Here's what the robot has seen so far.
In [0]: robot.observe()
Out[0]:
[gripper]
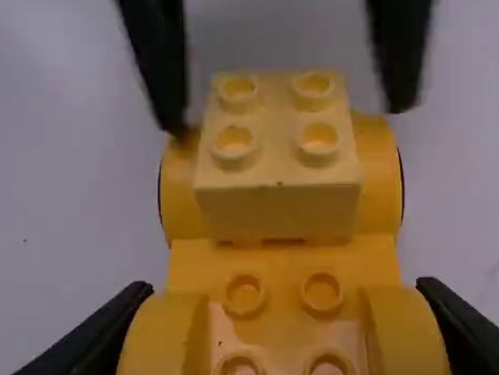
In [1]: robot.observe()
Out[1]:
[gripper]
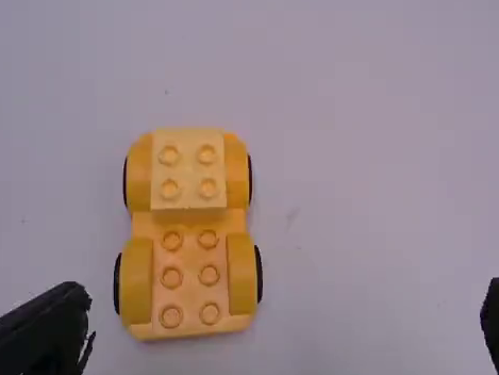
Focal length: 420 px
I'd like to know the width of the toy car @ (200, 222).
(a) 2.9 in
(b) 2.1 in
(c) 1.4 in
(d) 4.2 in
b

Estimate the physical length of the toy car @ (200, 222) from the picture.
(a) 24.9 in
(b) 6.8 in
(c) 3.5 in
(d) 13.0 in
c

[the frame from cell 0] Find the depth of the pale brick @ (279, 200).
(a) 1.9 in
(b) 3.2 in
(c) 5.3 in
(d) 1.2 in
b

